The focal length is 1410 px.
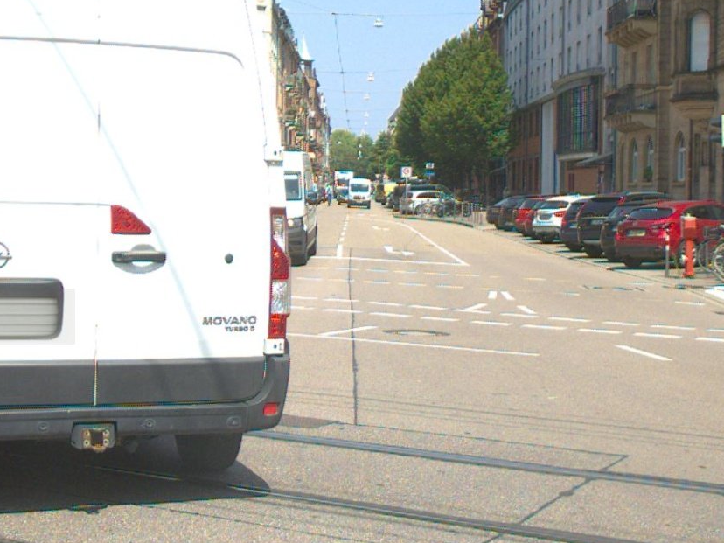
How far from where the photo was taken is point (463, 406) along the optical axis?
10274mm

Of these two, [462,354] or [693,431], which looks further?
[462,354]

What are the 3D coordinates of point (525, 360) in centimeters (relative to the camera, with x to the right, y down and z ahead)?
(154, 80, 1368)

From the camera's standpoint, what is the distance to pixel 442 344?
48.9 feet

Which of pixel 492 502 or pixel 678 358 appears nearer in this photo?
pixel 492 502

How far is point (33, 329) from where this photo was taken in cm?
621

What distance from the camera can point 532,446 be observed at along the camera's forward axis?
864cm

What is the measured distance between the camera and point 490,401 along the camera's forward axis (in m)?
10.6

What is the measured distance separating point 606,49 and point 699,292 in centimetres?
4899

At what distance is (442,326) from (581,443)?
8.27 metres

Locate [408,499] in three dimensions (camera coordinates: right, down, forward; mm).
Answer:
(228, 1073, 7112)

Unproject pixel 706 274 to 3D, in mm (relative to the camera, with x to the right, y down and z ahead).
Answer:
(7124, 35, 30003)

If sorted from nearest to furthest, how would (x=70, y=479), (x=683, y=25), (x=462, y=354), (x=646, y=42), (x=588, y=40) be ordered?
(x=70, y=479)
(x=462, y=354)
(x=683, y=25)
(x=646, y=42)
(x=588, y=40)

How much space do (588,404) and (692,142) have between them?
45.1 m

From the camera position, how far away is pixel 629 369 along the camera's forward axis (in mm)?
13154

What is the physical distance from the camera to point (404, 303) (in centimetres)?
2070

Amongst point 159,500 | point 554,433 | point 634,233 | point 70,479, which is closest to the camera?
point 159,500

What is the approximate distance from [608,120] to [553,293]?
40840 millimetres

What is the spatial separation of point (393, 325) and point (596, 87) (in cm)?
5912

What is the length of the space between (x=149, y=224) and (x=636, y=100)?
57.9 meters

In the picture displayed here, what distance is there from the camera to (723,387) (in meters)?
12.1

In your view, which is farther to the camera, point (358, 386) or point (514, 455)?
point (358, 386)

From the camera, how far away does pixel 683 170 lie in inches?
2240
